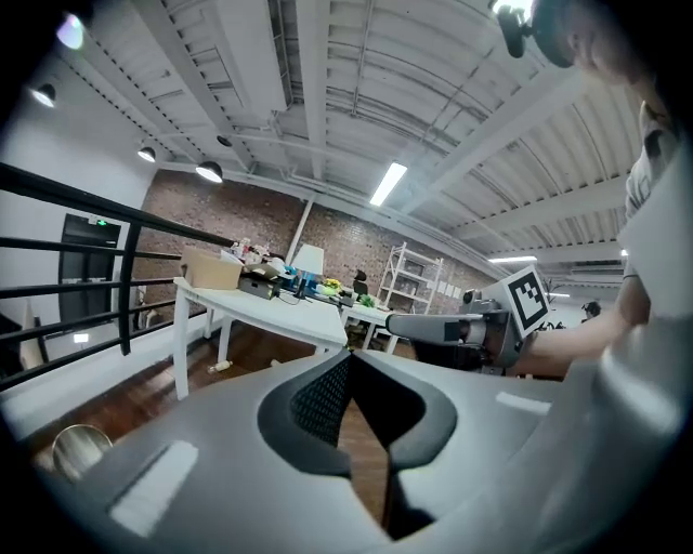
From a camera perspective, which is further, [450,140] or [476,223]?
[476,223]

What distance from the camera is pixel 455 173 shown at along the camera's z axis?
5.453 ft

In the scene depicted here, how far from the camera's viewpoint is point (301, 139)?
235.6cm

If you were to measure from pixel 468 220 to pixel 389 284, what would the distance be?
2.34 m

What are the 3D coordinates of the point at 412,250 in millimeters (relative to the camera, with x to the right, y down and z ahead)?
(1608, -512, 3855)

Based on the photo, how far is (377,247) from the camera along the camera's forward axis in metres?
3.74

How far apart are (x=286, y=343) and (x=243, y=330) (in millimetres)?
550

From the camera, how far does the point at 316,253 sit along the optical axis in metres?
1.07

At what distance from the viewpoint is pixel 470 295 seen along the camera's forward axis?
19.2cm

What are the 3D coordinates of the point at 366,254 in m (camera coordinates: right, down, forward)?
(0.455, -0.376, 3.704)

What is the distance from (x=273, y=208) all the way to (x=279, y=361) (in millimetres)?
3282

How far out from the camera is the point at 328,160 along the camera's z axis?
9.328 ft

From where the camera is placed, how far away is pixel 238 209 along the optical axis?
3351 millimetres

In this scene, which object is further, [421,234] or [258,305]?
[421,234]

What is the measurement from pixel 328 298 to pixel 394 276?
194.3cm

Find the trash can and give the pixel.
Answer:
(67,453)

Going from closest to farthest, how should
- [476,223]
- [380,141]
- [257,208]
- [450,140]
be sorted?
1. [450,140]
2. [380,141]
3. [476,223]
4. [257,208]

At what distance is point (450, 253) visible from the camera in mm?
3948
